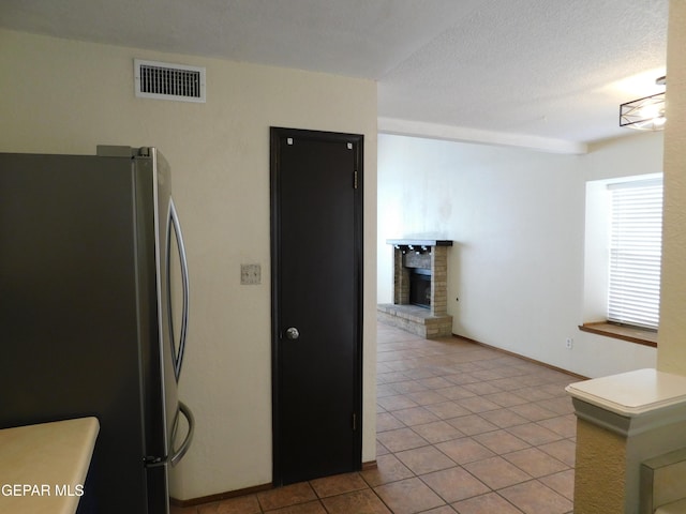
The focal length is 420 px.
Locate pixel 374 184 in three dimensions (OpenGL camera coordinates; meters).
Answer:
(0.20, 0.46, -2.68)

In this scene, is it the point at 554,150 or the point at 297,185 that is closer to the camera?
the point at 297,185

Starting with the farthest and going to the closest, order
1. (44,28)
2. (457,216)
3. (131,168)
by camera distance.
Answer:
(457,216) → (44,28) → (131,168)

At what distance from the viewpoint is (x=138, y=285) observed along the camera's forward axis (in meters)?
1.45

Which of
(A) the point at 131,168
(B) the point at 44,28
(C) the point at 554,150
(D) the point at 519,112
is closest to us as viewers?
(A) the point at 131,168

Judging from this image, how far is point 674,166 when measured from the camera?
47.1 inches

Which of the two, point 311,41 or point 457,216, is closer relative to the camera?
point 311,41

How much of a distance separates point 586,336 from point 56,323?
4.89 metres

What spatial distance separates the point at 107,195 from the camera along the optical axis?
4.61 ft

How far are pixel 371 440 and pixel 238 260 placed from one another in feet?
4.80

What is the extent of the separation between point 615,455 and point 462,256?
546 cm

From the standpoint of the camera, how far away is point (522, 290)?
537 centimetres

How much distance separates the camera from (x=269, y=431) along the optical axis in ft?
8.19

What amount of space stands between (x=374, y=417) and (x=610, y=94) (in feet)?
9.08

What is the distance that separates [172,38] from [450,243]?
5187mm

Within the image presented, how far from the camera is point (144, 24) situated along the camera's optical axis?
1.89 meters

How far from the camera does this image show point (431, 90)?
9.54 feet

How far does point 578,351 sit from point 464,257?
6.76ft

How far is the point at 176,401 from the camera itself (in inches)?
69.7

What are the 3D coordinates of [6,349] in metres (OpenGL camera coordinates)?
(-1.07, -0.29, -1.34)

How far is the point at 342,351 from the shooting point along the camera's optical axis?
2.65 meters

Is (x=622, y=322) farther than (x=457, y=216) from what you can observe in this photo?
No

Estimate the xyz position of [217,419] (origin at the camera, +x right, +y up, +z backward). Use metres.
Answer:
(-0.71, -0.91, -2.38)
